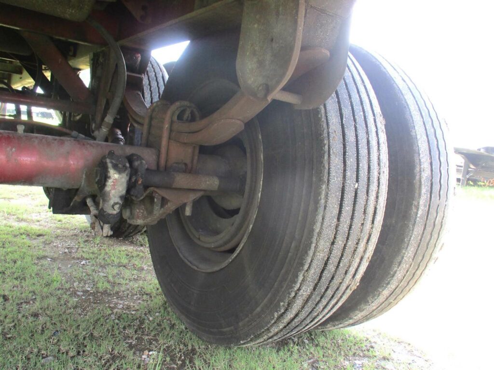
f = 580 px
Query: How long is the wheel rim at x=223, y=210? In centimeters, please.
Result: Roughly 65cm.
Query: width of the metal rod at x=192, y=181? In centimeters, please.
Result: Roughly 5cm.
Query: Work out how far the black hose at x=120, y=81 is from the camera's viewpoint. In centimeters, please.
Result: Roughly 209cm.
